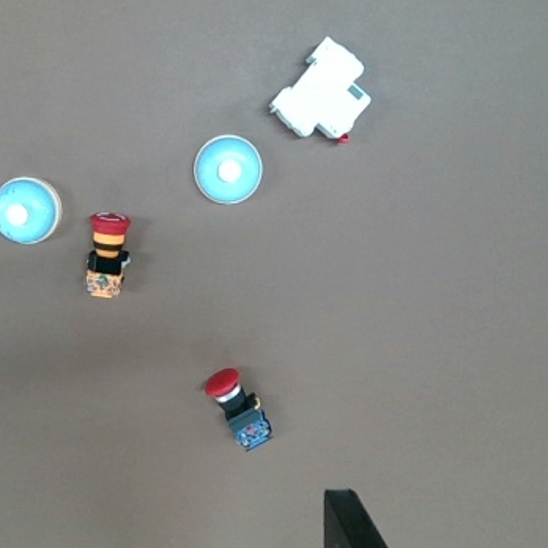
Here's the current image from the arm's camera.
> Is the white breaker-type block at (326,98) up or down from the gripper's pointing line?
Shift up.
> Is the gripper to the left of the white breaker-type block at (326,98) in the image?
Yes.
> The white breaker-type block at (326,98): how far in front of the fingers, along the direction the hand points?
Close to 15.4 in.
